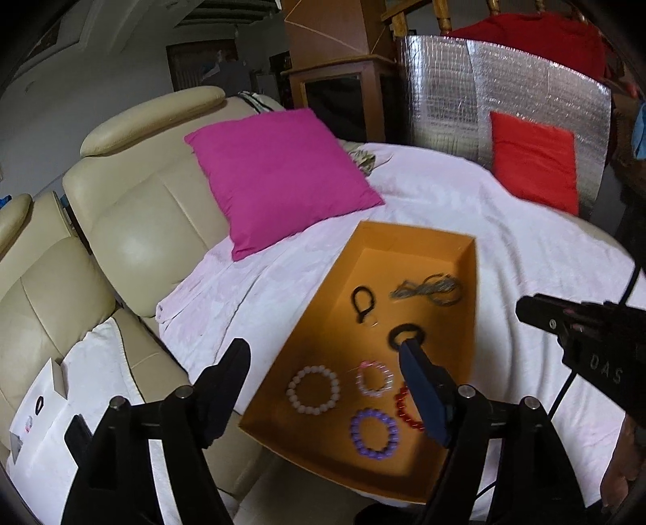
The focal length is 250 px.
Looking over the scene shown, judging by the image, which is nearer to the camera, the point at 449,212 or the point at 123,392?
the point at 123,392

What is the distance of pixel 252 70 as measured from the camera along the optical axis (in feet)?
10.594

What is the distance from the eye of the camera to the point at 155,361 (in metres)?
0.360

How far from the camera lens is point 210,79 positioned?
2853 millimetres

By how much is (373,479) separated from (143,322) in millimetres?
618

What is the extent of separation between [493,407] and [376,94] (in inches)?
41.24

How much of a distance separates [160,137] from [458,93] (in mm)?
1128

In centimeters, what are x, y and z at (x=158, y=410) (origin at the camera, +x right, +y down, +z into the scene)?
(-5.7, 4.6, 6.3)

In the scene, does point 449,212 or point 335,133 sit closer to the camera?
point 449,212

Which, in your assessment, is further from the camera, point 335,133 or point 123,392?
point 335,133

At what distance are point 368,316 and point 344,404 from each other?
12.9cm

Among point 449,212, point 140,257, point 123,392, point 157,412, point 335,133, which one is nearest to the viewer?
point 157,412

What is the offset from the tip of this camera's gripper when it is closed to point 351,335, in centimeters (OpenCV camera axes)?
(3.8, 4.2, 19.3)

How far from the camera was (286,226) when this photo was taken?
1.690ft

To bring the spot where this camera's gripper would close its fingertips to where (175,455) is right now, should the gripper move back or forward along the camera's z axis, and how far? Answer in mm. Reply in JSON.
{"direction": "back", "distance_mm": 87}

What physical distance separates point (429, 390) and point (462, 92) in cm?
117.2

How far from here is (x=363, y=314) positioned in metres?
0.338

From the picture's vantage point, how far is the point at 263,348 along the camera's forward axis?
0.346 meters

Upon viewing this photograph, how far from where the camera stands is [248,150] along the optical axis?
0.496 metres

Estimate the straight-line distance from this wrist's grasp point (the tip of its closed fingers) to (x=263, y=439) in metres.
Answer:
0.176

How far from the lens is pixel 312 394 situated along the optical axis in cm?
27.0

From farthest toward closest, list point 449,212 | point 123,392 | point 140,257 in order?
point 449,212, point 140,257, point 123,392

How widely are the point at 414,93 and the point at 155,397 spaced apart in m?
1.323

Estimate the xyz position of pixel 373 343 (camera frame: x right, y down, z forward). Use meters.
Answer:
(0.065, 0.084, 0.306)

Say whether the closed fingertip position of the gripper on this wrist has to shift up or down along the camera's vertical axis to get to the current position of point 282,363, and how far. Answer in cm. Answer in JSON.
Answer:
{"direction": "down", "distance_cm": 6.2}

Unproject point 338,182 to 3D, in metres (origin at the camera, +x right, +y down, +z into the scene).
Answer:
(0.039, -0.225, 0.556)

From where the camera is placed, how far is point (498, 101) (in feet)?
2.068
